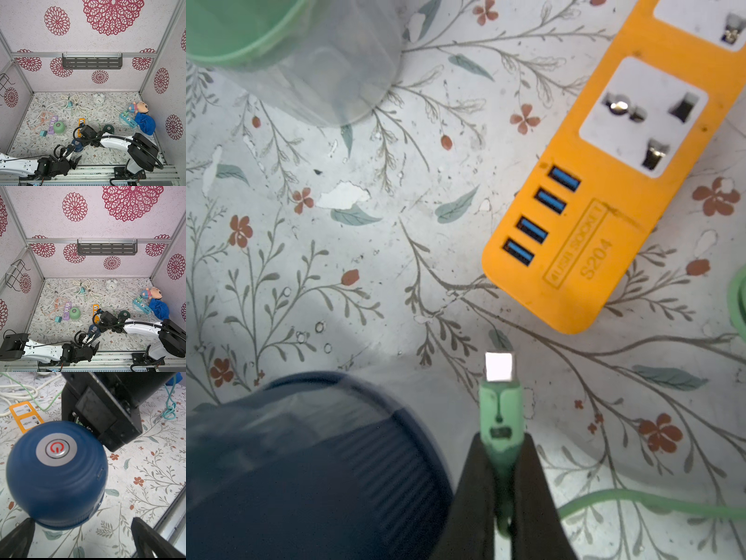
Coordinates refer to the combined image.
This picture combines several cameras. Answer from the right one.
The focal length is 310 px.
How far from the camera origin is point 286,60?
0.14 metres

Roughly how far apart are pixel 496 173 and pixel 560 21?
0.08m

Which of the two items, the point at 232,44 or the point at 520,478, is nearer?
the point at 520,478

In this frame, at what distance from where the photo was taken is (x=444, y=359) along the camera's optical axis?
0.16 meters

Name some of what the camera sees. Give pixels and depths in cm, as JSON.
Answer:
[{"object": "orange power strip", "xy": [630, 241], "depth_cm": 10.6}]

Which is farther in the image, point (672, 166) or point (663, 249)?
point (663, 249)

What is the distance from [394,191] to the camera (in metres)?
0.17

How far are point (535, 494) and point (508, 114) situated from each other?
151 mm

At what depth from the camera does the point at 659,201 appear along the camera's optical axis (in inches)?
4.07

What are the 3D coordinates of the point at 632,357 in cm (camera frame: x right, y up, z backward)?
(7.3, -3.2, -12.9)

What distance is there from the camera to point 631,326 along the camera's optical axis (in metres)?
0.13

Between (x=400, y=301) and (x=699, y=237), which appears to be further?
(x=400, y=301)

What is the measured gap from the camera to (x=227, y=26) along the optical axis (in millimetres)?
119

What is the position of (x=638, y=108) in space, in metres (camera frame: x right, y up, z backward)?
(0.065, 0.060, -0.109)

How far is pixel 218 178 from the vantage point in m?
0.22

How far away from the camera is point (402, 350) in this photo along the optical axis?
0.542 feet

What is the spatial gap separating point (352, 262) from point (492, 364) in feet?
0.40

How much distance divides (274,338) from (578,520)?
7.06 inches
